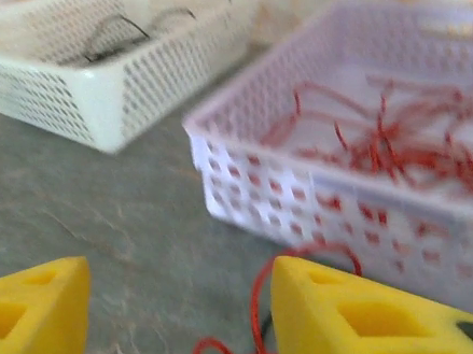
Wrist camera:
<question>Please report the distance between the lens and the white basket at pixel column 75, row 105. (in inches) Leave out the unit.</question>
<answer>14.3</answer>
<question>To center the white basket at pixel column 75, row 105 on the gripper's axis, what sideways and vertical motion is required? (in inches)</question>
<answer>left 3.5, down 3.0</answer>
